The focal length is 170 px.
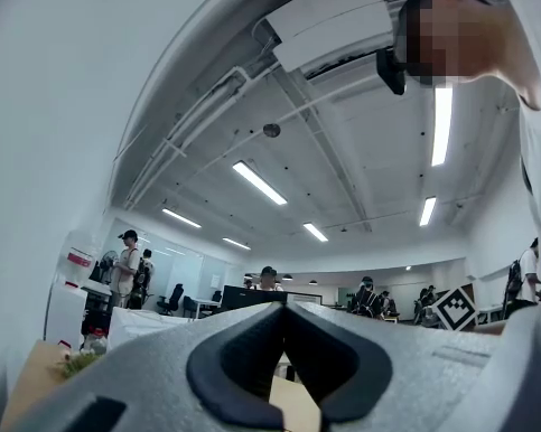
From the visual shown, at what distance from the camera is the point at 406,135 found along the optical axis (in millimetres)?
2100

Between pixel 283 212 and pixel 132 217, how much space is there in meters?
4.618

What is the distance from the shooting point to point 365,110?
1.974 m

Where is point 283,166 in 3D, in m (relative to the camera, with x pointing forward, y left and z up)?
(3.452, -0.273, 1.046)

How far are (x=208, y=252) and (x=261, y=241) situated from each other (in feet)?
6.682

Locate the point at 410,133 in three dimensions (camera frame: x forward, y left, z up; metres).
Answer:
(2.039, -2.199, 1.345)

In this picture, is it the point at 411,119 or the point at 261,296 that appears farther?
the point at 411,119

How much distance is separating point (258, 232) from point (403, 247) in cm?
518.2

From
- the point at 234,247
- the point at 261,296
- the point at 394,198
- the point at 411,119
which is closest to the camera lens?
the point at 261,296

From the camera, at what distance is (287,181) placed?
12.768 feet

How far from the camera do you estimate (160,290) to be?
468.0 cm

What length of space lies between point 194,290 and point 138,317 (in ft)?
19.088

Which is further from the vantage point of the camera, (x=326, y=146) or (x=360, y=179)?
(x=360, y=179)

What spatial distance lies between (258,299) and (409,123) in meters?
3.158

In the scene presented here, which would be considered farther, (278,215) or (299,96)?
(278,215)

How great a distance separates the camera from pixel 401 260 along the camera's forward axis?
4.161 metres

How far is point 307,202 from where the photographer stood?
4472 millimetres

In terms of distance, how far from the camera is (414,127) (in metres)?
1.910

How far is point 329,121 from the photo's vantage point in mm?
2285

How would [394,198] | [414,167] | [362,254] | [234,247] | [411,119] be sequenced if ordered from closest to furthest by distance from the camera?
[411,119] < [414,167] < [394,198] < [362,254] < [234,247]

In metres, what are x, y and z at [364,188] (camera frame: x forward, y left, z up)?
(3.454, -2.108, 0.634)

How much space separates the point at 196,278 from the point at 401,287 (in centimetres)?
673.1

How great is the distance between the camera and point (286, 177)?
374.7cm
